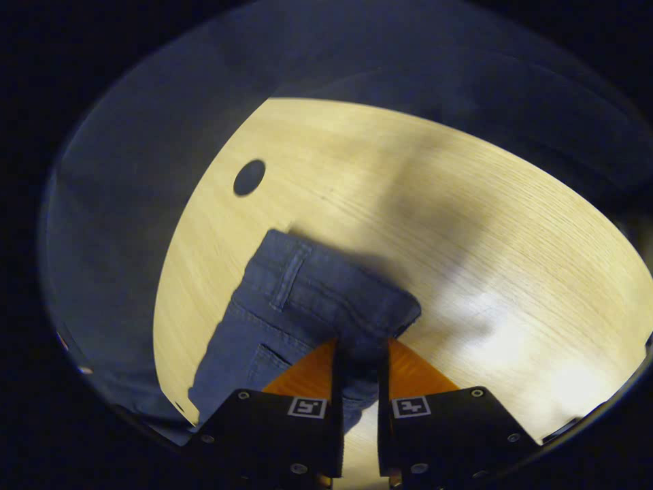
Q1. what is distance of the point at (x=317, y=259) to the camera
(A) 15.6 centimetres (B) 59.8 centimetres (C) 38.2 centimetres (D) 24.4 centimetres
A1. (A)

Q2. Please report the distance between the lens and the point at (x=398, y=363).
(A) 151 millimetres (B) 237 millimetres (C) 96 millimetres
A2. (C)

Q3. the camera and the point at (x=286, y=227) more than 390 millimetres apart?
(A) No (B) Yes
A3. (A)

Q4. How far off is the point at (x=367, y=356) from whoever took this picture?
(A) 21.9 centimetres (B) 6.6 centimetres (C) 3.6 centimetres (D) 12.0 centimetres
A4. (D)

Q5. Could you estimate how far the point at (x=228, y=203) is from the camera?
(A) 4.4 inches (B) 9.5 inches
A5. (B)

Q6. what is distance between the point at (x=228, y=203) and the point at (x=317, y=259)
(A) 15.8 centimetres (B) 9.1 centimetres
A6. (A)

